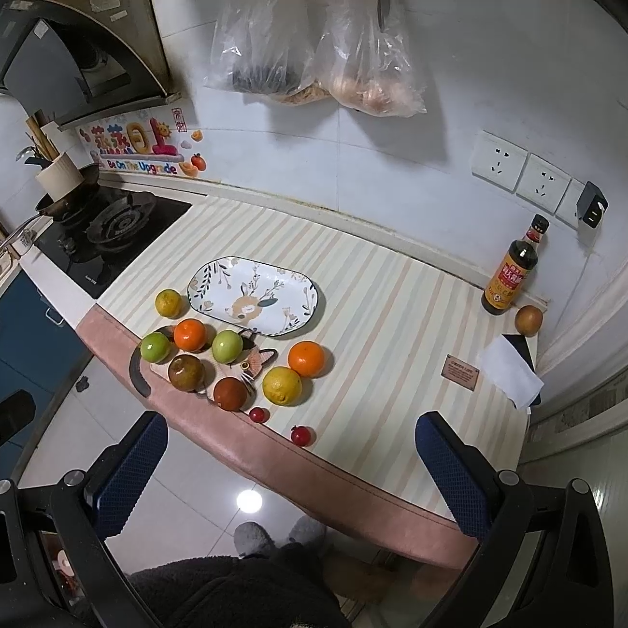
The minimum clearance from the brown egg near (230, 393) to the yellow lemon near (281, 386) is 29 mm.
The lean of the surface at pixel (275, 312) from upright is 88°.
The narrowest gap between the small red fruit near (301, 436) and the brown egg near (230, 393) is 89 mm.
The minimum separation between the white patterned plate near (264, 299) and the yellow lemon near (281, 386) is 96 mm.
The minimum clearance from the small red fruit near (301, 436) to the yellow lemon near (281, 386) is 37 mm.
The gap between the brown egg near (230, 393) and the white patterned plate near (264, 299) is 113 mm.
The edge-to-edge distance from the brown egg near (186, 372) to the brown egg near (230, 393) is 38 mm.
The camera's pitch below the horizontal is 56°.
